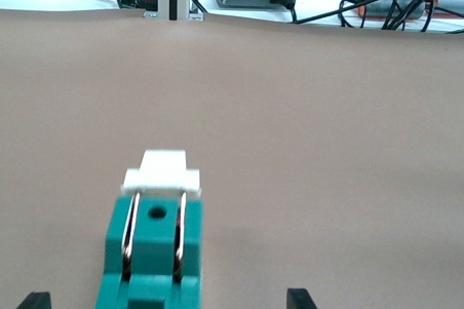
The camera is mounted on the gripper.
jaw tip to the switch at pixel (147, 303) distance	1.5 centimeters
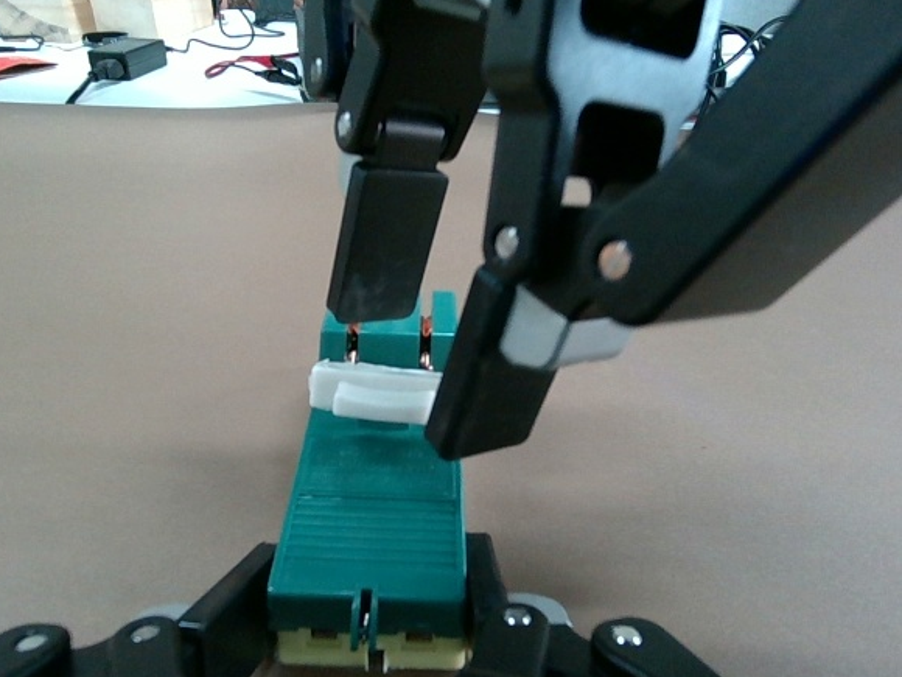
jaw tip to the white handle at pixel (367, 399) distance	5.4 centimeters
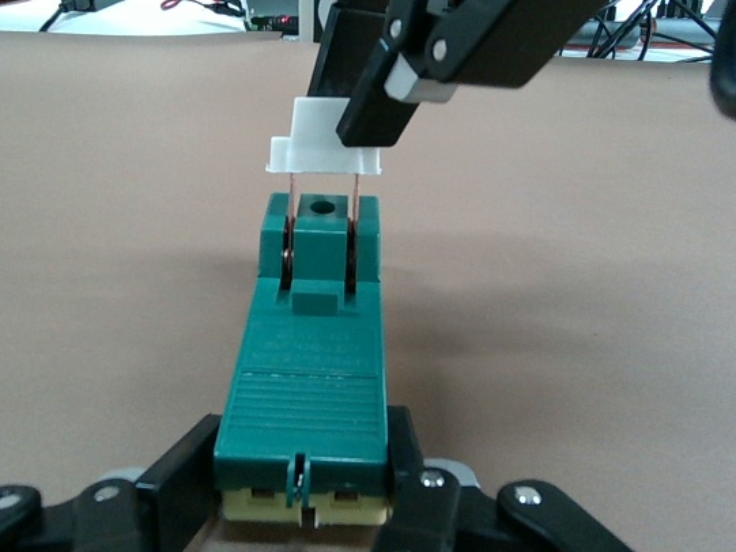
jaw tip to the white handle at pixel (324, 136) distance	9.6 centimeters
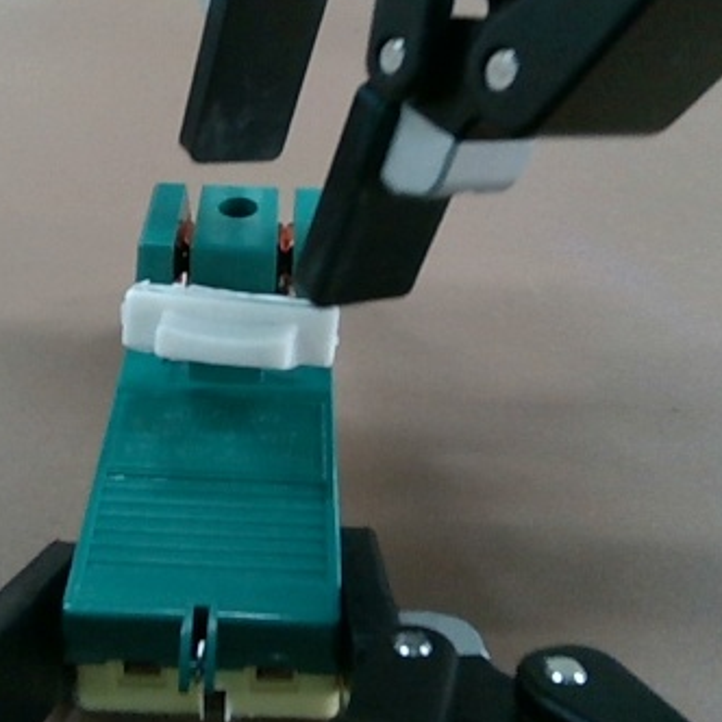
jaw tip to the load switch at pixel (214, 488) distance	3.4 centimeters
